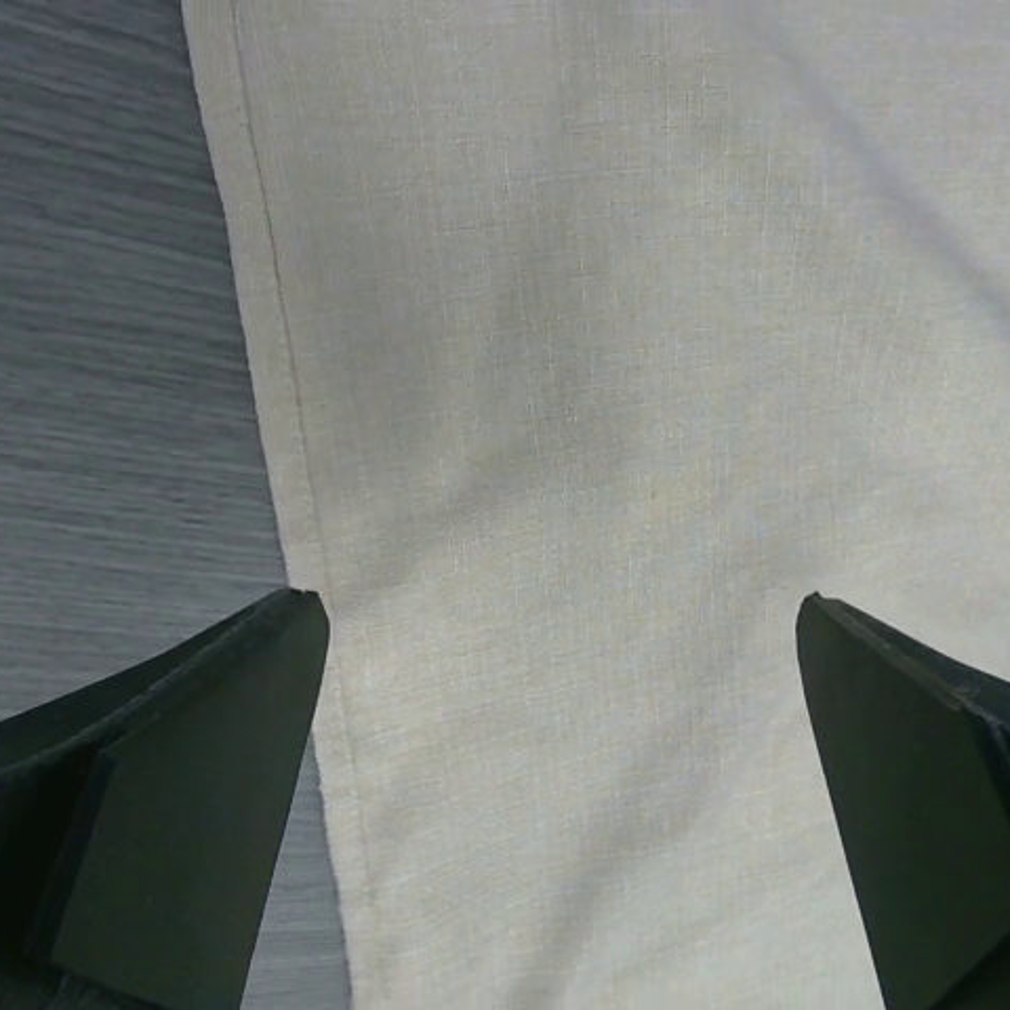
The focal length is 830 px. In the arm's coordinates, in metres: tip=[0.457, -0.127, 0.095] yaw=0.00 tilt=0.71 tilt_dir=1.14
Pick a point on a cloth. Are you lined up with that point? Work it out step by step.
Cloth: at (672, 316)
Where the gripper would land if lowered straight down: (467, 514)
Gap right in the picture ≈ 0.057 m
Gap up in the picture ≈ 0.050 m
Picture right, in the arm's axes = (cos(yaw), sin(yaw)) = (cos(0.00), sin(0.00)) = (1.000, 0.000)
Picture up, in the arm's axes = (-sin(yaw), cos(yaw)) = (0.000, 1.000)
Move = gap right · picture right + gap up · picture up = 0.057 · (1.000, 0.000) + 0.050 · (0.000, 1.000) = (0.057, 0.050) m
New position = tip + move = (0.457, -0.127) + (0.057, 0.050) = (0.514, -0.077) m
Length of the move = √(0.057² + 0.050²) = 0.076 m
Lined up (within 0.02 m)? 0.076 ≥ 0.02, so no
